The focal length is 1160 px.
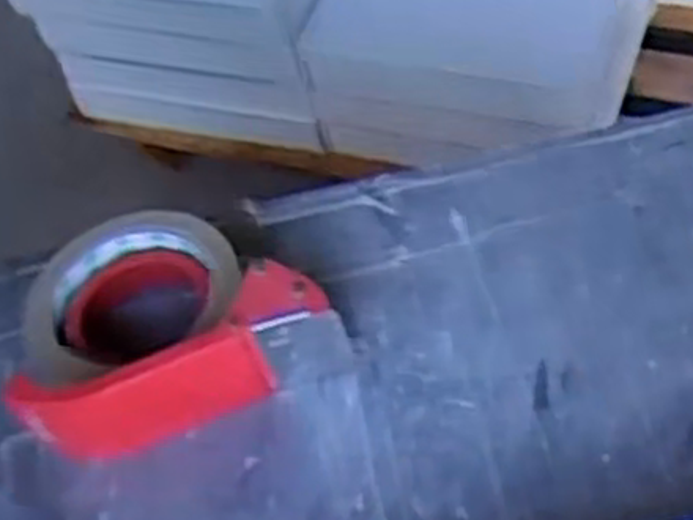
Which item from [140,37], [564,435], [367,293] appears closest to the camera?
[564,435]

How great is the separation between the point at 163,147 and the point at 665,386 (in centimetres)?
110.7

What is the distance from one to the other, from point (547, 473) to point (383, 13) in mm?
1202

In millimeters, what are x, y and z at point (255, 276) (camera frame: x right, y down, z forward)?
(-41, 7, 556)

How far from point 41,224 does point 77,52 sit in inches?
9.87

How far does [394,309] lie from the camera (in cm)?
60.1

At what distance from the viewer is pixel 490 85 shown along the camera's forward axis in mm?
1267

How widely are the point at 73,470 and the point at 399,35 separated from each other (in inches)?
45.64

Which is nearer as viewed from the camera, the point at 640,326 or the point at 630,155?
the point at 640,326

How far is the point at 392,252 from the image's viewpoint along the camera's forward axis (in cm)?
62.5

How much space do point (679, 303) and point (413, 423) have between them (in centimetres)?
14.4

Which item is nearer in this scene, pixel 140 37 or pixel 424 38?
pixel 140 37

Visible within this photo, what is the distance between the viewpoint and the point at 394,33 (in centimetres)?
166.0

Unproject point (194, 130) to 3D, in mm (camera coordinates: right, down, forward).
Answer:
(-190, -166, 1520)

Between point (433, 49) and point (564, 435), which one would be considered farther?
point (433, 49)

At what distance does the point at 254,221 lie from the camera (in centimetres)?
65.1

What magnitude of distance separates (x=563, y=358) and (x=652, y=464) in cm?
7.0

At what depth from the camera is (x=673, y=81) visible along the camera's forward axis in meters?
1.420

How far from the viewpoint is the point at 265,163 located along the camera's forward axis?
1.519m

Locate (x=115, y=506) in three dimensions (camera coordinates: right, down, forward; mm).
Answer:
(-105, 114, 580)

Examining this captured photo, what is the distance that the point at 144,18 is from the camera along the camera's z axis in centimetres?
138.1

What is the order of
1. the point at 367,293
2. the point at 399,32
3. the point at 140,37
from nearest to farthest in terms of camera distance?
the point at 367,293
the point at 140,37
the point at 399,32

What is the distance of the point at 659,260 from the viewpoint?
0.585 meters
